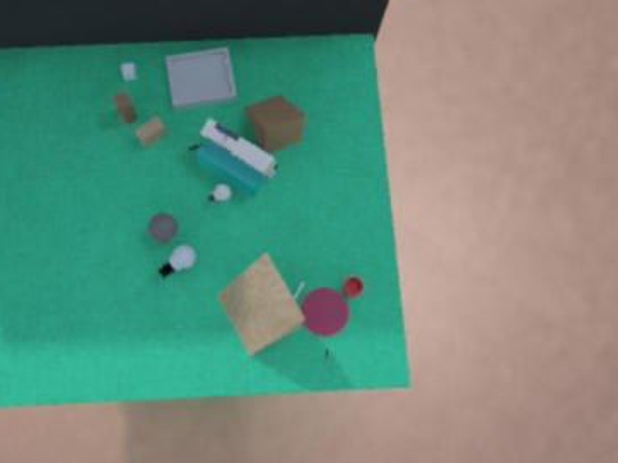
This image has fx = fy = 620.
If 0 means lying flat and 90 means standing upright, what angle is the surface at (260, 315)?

Around 52 deg

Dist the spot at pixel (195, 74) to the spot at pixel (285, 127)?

Around 0.25 m

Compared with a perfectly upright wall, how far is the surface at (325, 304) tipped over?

Around 90 deg

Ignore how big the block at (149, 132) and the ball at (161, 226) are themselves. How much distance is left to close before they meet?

Around 0.15 m

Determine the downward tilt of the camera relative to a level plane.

Around 74 deg

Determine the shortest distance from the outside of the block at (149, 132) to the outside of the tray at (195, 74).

Around 0.04 m

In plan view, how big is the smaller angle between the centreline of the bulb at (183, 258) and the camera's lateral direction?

Around 40 deg

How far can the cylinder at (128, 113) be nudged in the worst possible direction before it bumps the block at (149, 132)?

Around 0.03 m

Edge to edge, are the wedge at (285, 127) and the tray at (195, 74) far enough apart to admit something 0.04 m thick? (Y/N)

N

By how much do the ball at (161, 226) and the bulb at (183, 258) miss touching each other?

Around 0.02 m

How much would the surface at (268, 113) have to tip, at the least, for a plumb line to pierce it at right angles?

Around 46 deg

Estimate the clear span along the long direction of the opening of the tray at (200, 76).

Around 0.11 m

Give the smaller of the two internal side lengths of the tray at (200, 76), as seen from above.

Around 0.10 m

